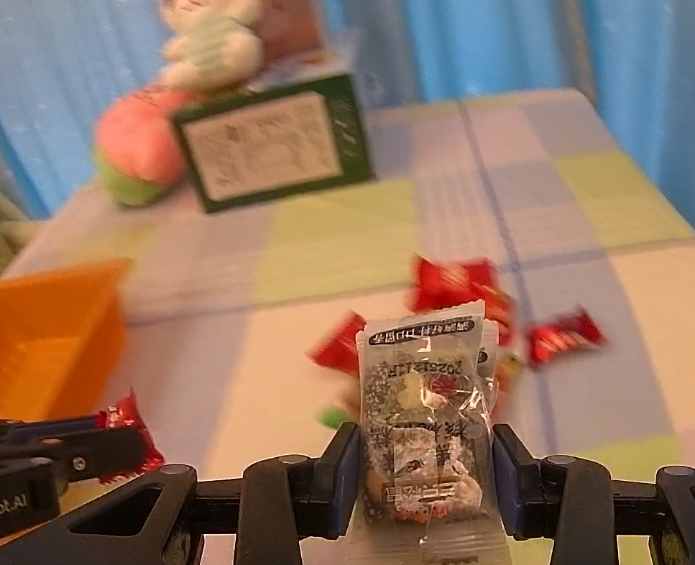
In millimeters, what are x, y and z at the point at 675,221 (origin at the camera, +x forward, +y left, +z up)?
(412, -287, 58)

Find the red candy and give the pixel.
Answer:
(122, 418)

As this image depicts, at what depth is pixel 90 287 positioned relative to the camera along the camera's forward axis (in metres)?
0.46

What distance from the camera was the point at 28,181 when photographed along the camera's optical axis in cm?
138.8

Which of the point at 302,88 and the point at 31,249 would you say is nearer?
the point at 302,88

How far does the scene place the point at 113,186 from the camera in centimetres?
66.9

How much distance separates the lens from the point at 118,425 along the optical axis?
0.694 ft

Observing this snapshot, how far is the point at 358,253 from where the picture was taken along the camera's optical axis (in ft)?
1.59

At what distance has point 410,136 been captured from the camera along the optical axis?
0.66 meters

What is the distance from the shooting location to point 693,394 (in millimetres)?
281

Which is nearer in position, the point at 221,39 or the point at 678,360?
the point at 678,360

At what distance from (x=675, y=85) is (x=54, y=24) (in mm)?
1258

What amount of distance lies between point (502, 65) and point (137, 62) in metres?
0.69

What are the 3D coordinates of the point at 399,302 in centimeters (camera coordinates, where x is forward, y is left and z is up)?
(41.9, -4.1, -1.6)

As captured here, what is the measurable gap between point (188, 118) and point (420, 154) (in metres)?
0.27

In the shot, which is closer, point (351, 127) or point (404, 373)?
point (404, 373)

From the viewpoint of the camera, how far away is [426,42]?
2.555 ft

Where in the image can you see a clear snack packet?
(424, 430)

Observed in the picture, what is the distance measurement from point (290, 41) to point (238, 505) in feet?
2.08
